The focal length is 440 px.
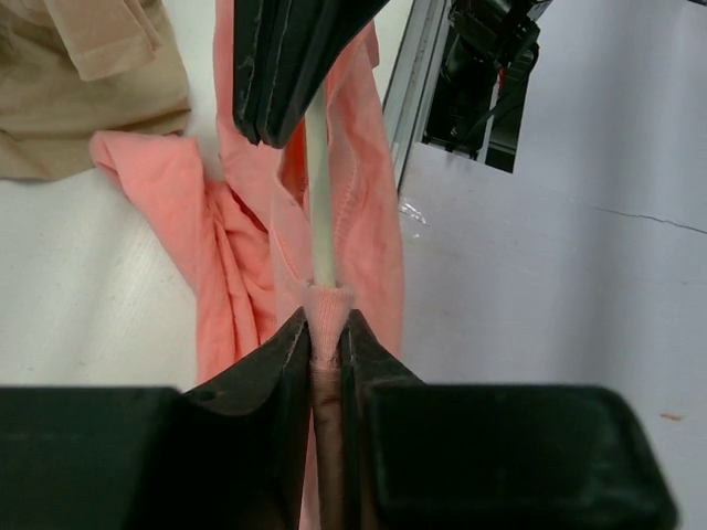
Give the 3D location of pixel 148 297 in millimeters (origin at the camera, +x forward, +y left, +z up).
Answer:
(430, 196, -28)

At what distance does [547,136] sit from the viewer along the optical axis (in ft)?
1.750

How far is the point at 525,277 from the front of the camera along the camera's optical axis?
48.0 cm

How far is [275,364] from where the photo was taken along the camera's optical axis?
9.4 cm

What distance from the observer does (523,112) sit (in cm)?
53.8

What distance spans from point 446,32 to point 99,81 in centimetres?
42.0

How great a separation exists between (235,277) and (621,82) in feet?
1.824

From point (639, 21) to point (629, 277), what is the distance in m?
0.375

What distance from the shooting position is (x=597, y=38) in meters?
0.580

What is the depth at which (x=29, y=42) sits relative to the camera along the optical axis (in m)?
0.461

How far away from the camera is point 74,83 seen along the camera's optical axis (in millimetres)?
455

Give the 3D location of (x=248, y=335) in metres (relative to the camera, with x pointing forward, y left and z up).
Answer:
(0.396, 0.089, -0.060)

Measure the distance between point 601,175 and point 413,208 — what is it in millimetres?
248

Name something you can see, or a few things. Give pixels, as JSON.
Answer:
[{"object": "hanger", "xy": [320, 188]}]

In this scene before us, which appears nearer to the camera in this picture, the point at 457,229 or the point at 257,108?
the point at 257,108

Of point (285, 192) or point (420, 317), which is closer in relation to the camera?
point (285, 192)

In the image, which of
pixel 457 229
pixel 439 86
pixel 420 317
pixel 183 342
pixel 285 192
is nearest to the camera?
pixel 285 192

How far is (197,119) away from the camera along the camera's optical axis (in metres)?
0.485
